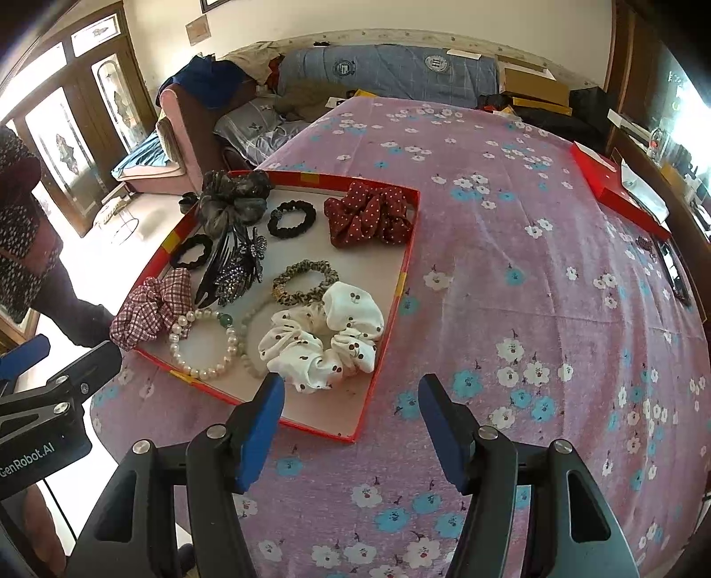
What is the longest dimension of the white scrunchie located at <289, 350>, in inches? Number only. 3.5
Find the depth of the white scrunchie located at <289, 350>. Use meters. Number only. 0.179
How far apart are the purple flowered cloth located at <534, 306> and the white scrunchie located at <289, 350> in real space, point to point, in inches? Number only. 9.1
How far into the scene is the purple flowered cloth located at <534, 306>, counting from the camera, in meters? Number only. 0.230
